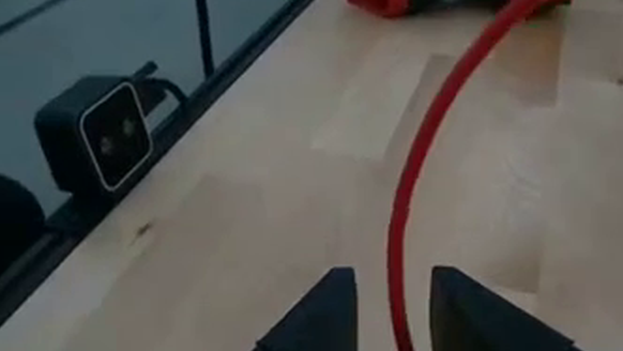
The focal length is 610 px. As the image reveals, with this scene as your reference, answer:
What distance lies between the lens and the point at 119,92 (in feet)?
0.982

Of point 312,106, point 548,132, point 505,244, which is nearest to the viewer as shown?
point 505,244

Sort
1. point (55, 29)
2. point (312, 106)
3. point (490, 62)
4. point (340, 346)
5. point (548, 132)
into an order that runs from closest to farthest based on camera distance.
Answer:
1. point (340, 346)
2. point (548, 132)
3. point (312, 106)
4. point (490, 62)
5. point (55, 29)

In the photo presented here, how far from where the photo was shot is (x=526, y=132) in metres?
0.338

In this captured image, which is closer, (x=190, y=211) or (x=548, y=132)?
(x=190, y=211)

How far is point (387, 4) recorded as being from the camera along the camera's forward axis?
472mm

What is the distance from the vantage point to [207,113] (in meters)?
0.375

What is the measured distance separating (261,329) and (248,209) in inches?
2.97

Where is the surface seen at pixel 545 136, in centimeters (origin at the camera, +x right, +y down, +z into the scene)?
(13.0, -2.2, 33.3)

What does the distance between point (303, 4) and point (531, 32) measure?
187 mm

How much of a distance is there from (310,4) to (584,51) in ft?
0.731

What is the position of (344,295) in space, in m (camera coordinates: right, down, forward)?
(0.005, 0.017, 0.088)

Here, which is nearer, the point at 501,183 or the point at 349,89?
the point at 501,183

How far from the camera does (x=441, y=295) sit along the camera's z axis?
91 mm

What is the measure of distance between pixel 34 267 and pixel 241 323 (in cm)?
10.3

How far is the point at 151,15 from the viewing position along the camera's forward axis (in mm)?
2546

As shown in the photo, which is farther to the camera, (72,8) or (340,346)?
(72,8)

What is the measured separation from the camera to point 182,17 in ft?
8.235

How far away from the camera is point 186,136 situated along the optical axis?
0.357 metres

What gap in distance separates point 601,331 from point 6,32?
8.831 ft

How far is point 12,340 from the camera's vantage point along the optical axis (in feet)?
0.791

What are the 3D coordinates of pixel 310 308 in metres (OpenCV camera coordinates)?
(0.000, 0.018, 0.083)

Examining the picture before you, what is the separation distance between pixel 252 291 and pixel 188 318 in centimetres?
2.8
